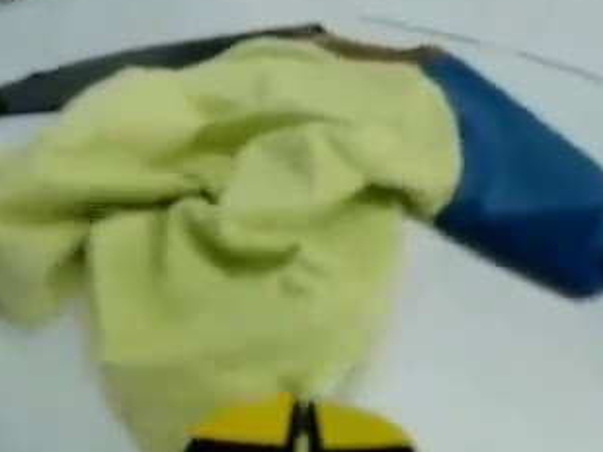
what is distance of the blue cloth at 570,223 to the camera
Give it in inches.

It's 7.0 in away.

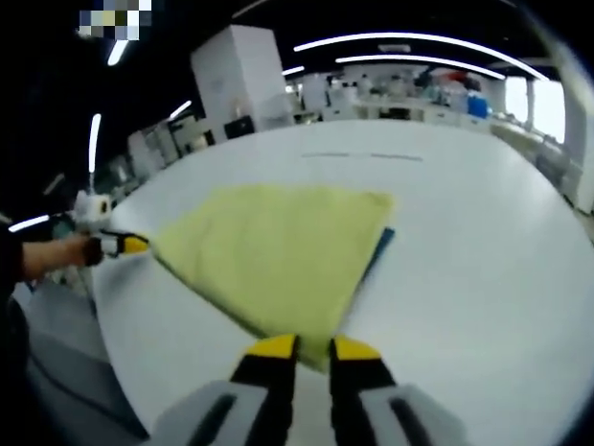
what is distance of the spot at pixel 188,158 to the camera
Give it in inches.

It's 54.3 in away.

